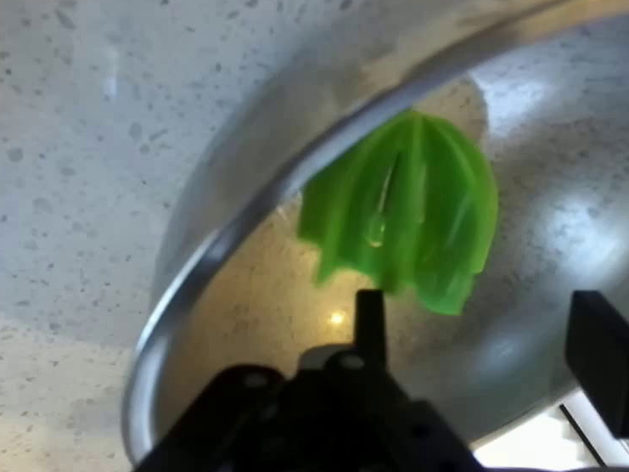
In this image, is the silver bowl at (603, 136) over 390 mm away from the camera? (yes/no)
No
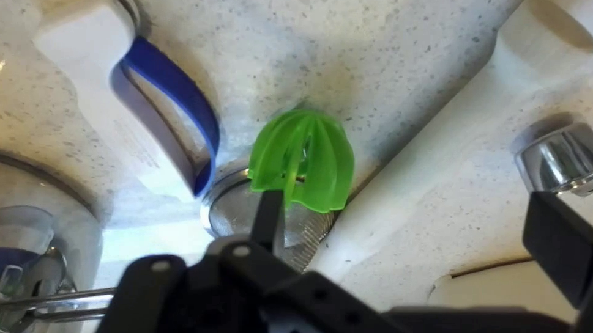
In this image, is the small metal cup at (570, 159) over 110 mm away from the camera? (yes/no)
Yes
